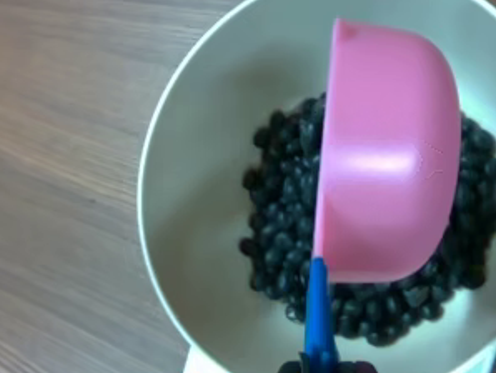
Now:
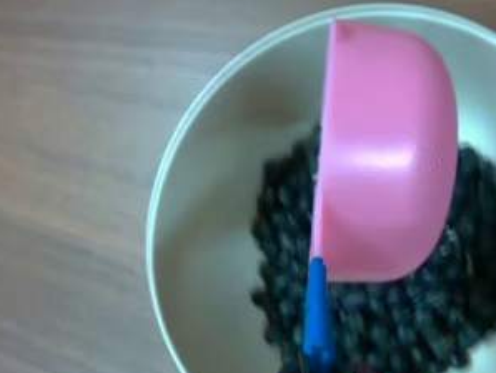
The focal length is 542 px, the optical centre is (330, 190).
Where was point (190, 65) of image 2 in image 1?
[193, 22]
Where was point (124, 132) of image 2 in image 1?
[127, 86]
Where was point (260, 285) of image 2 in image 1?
[248, 235]
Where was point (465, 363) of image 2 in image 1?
[437, 315]
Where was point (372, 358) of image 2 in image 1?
[348, 306]
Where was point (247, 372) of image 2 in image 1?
[228, 313]
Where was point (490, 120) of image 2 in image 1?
[472, 79]
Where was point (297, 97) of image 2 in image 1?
[287, 52]
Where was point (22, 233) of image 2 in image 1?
[30, 182]
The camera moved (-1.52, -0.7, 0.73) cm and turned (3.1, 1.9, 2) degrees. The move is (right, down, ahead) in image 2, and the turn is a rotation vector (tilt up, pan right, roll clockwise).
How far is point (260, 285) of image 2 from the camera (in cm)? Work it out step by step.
In image 1: (248, 235)
Lens distortion: small
With the camera's turn undone = (248, 235) rotated by (-3.1, -1.9, -2) degrees = (231, 268)
Shift in x = 231 - 260 = -29 px
Pixels from centre = 231 - 330 = -99 px
Depth = (focal length * move right - pixels from centre * move ahead) / shift = (542 * (-1.52) - (-99) * 0.73) / (-29) = (-823.84 - (-72.27)) / (-29) = -751.57 / (-29) = 25.9 cm
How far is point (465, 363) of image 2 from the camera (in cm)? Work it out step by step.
In image 1: (437, 315)
Lens distortion: small
With the camera's turn undone = (437, 315) rotated by (-3.1, -1.9, -2) degrees = (425, 342)
Shift in x = 425 - 465 = -40 px
Pixels from centre = 425 - 330 = 95 px
Depth = (focal length * move right - pixels from centre * move ahead) / shift = (542 * (-1.52) - 95 * 0.73) / (-40) = (-823.84 - 69.35) / (-40) = -893.19 / (-40) = 22.3 cm
